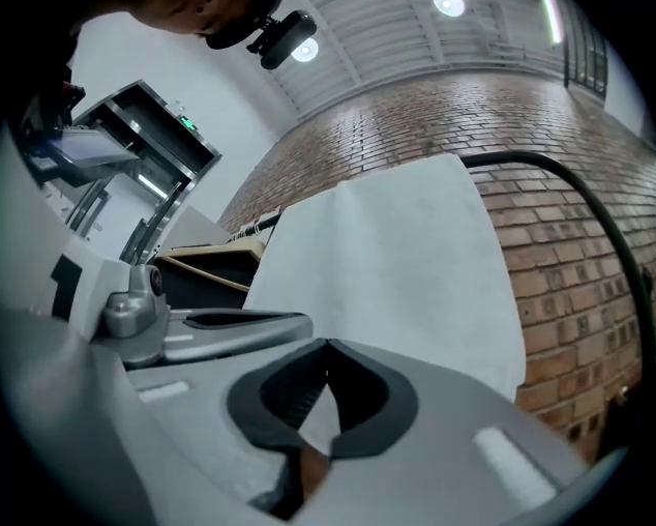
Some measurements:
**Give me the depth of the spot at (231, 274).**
35.1 centimeters

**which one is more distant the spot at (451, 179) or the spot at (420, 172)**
The spot at (420, 172)

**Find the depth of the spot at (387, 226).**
19.9 centimeters

